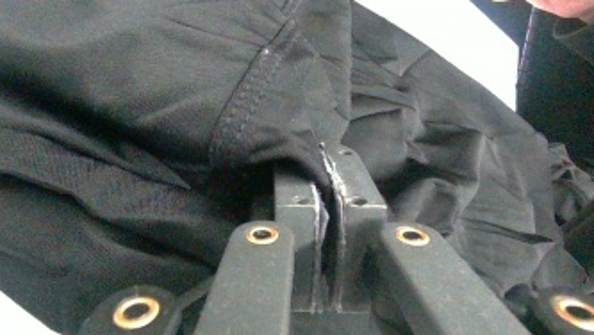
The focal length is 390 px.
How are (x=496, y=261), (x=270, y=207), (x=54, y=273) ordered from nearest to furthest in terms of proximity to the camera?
1. (x=54, y=273)
2. (x=270, y=207)
3. (x=496, y=261)

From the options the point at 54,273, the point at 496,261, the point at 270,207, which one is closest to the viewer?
the point at 54,273

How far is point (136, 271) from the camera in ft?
0.260

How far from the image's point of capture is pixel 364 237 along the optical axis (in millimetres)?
79

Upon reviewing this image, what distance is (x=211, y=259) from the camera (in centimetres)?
9.0

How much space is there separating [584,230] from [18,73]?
1.445 feet

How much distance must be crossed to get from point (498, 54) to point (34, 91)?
1.200ft

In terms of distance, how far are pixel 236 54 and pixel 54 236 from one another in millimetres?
58

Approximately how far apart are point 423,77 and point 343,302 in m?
0.172

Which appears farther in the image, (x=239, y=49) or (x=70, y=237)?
(x=239, y=49)

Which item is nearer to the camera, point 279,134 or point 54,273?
point 54,273

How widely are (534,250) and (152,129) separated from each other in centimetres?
18.7

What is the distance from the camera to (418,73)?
22.1 cm

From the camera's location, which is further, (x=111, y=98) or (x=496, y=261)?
(x=496, y=261)

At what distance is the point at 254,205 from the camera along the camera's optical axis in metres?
0.096

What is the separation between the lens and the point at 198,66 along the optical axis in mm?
91

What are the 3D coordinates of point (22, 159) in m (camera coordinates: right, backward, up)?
(-0.056, -0.075, 0.002)

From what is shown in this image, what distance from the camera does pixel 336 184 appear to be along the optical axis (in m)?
0.087

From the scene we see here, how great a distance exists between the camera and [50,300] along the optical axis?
72 mm

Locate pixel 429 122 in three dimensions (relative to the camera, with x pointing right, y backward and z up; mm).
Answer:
(68, -203, 24)

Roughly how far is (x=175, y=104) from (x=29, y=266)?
0.142ft

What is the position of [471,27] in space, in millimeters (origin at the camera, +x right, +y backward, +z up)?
(154, -342, 124)

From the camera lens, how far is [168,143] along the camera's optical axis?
89 millimetres
